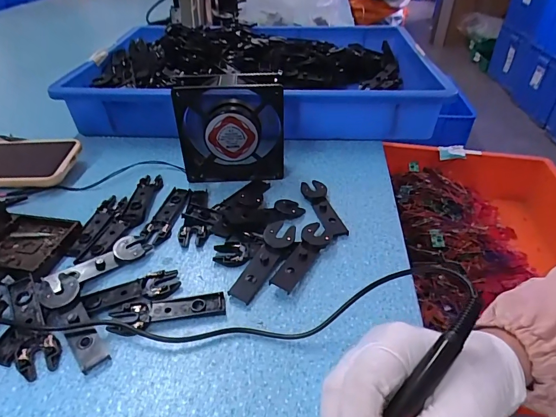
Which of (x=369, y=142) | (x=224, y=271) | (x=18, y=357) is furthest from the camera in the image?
(x=369, y=142)

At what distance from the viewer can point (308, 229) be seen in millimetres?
374

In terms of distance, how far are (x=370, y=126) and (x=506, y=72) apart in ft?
8.07

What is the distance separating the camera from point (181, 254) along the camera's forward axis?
1.206 ft

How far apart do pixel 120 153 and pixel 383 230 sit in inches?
14.54

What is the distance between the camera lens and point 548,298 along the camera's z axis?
261 mm

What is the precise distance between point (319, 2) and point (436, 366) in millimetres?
889

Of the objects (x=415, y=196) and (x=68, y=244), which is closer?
(x=68, y=244)

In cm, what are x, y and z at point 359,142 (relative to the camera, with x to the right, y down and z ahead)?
(11.7, -9.5, 53.8)

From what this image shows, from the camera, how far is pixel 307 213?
1.353 ft

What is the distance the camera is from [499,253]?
754mm

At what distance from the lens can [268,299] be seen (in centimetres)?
32.5

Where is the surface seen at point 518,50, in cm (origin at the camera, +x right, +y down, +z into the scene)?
(147.3, -96.8, 229.8)

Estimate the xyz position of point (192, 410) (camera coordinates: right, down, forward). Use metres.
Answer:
(-0.058, 0.137, 0.253)

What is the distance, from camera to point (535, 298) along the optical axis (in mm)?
266

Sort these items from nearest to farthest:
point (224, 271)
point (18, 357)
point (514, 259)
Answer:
point (18, 357) < point (224, 271) < point (514, 259)

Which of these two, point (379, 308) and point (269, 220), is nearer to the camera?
point (379, 308)

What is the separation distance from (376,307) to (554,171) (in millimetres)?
838

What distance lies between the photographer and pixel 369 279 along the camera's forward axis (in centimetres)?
34.4

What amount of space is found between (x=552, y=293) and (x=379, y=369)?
16.1 cm

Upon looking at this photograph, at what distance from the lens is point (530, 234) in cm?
84.0

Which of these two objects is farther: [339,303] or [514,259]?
[514,259]

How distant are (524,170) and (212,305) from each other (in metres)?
0.90
